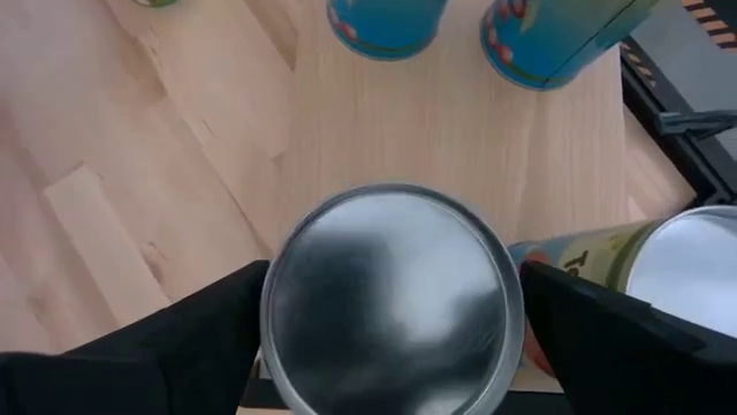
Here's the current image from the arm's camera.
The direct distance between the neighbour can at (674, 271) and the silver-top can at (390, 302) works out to 0.080 m.
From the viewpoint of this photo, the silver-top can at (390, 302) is 0.094 m away.
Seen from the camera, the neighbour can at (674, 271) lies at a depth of 0.103 m.
